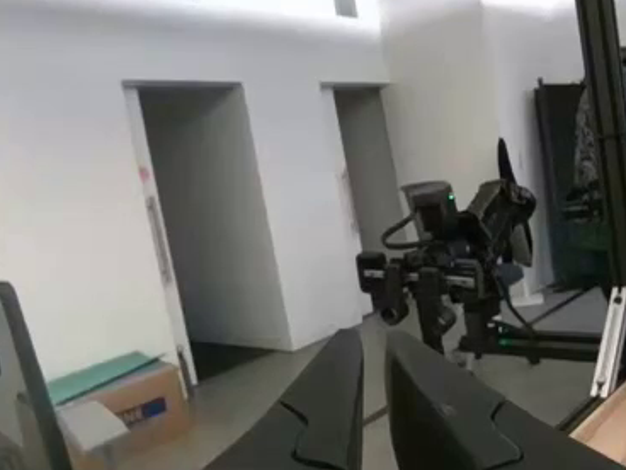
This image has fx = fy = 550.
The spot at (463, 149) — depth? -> Roughly 412 cm from the viewpoint.
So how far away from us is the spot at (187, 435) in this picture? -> Around 287 cm.
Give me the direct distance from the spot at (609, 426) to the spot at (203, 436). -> Looks like 255 cm.
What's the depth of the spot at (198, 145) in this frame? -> About 414 cm.
